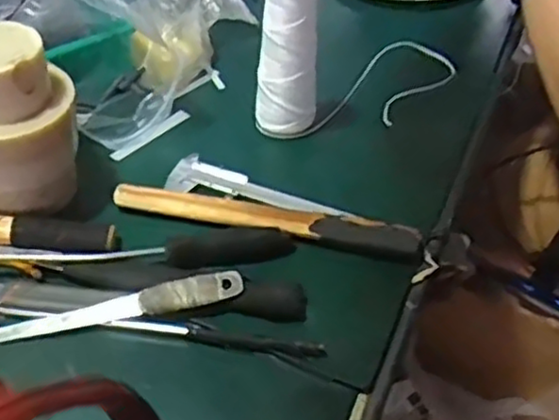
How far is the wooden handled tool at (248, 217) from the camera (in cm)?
59.7
